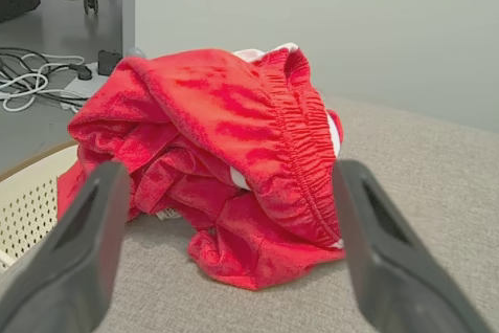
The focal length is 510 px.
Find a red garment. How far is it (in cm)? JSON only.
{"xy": [197, 114], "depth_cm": 27.2}
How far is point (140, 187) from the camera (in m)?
0.295
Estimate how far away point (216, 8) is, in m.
0.867
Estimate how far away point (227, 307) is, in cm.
27.2
